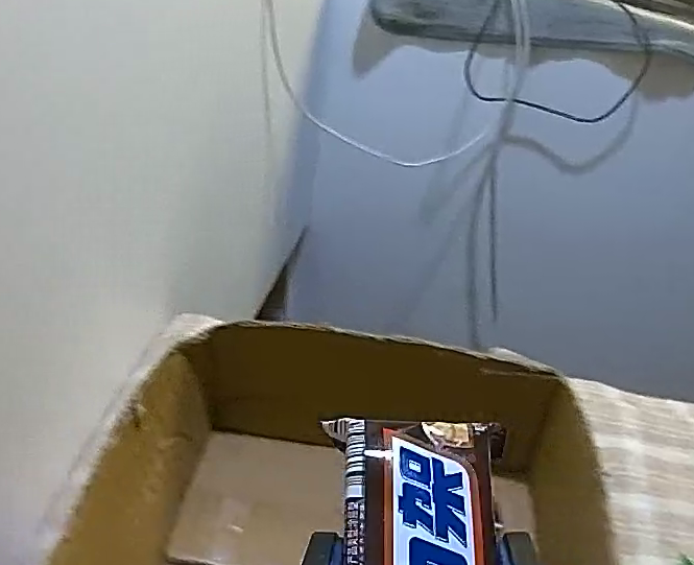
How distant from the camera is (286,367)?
0.915ft

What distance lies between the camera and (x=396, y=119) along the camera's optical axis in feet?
2.307

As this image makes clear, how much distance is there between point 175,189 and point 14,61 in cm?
18.1

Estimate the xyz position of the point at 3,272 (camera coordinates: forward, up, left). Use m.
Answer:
(0.218, 0.008, 0.130)

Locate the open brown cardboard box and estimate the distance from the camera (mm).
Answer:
[570,487], 228 mm

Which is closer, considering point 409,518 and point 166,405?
point 409,518

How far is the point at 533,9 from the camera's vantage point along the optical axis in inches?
23.99

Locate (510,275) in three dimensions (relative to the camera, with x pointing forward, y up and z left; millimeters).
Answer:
(763, 11, -198)

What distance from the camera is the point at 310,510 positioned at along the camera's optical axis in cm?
25.7

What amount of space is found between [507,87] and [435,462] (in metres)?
0.616

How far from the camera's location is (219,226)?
470 mm

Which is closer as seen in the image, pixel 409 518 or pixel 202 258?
pixel 409 518

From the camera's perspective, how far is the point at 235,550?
0.769 ft

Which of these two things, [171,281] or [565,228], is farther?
[565,228]

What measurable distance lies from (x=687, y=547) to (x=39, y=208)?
323 millimetres

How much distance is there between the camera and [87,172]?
0.891 feet

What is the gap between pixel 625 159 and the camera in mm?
665

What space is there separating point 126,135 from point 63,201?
2.34 inches
